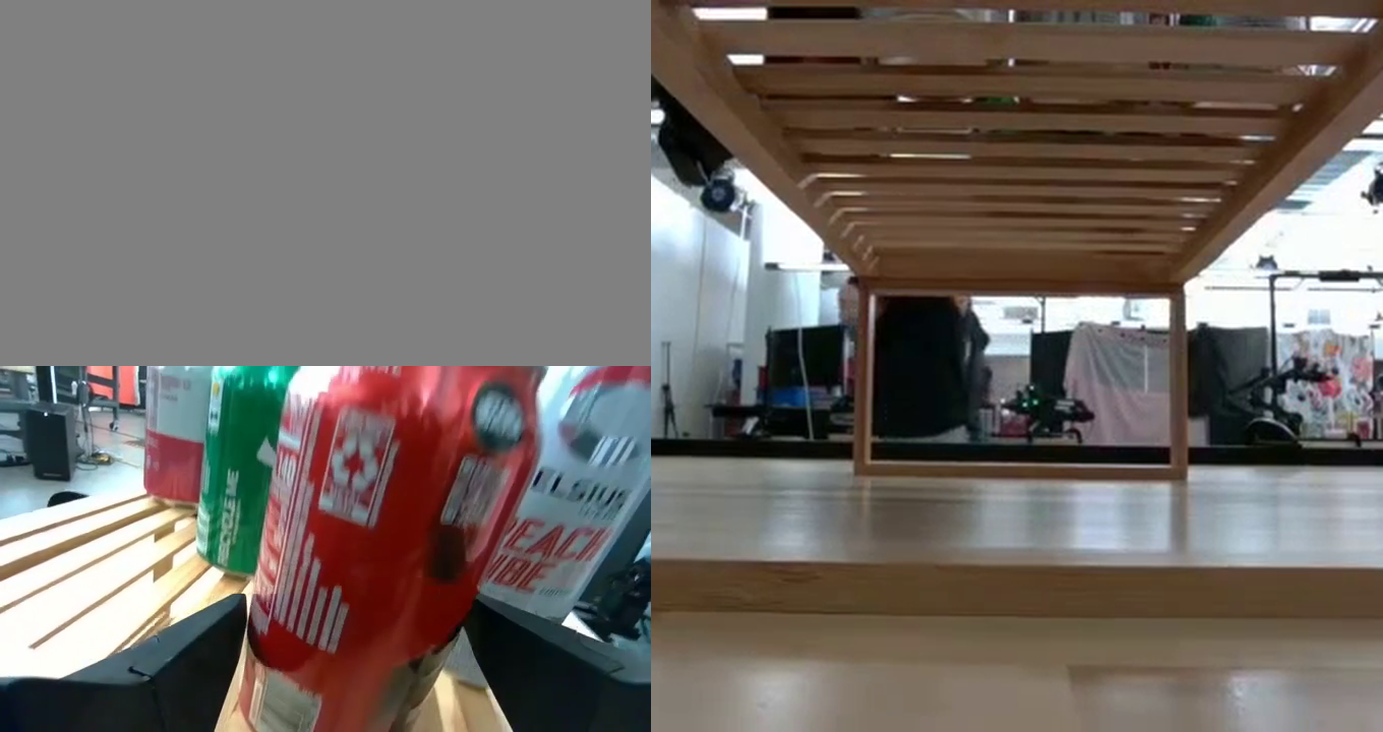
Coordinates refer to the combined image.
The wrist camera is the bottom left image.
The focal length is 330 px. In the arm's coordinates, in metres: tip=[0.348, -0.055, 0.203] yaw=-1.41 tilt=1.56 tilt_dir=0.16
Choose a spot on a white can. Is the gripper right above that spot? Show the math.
White can: pixel (580, 510)
Going straight down, the gripper lands at: (323, 712)
Gap right in the picture ≈ 0.067 m
Gap up in the picture ≈ 0.015 m
Picture right, in the arm's axes = (cos(yaw), sin(yaw)) = (cos(-1.41), sin(-1.41)) = (0.160, -0.987)
Picture up, in the arm's axes = (-sin(yaw), cos(yaw)) = (0.987, 0.160)
Move = gap right × picture right + gap up × picture up = 0.067 × (0.160, -0.987) + 0.015 × (0.987, 0.160) = (0.026, -0.064) m
Goal = tip + move = (0.348, -0.055) + (0.026, -0.064) = (0.374, -0.119) m
Distance to move = √(0.026² + (-0.064)²) = 0.069 m
Lined up (within 0.02 m)? 0.069 ≥ 0.02, so no
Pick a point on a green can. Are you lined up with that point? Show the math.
Green can: pixel (229, 468)
Going straight down, the gripper lands at: (323, 712)
Gap right in the picture ≈ -0.067 m
Gap up in the picture ≈ 0.072 m
Picture right, in the arm's axes = (cos(yaw), sin(yaw)) = (cos(-1.41), sin(-1.41)) = (0.160, -0.987)
Picture up, in the arm's axes = (-sin(yaw), cos(yaw)) = (0.987, 0.160)
Move = gap right × picture right + gap up × picture up = -0.067 × (0.160, -0.987) + 0.072 × (0.987, 0.160) = (0.060, 0.078) m
Goal = tip + move = (0.348, -0.055) + (0.060, 0.078) = (0.408, 0.023) m
Distance to move = √(0.060² + 0.078²) = 0.098 m
Lined up (within 0.02 m)? 0.098 ≥ 0.02, so no
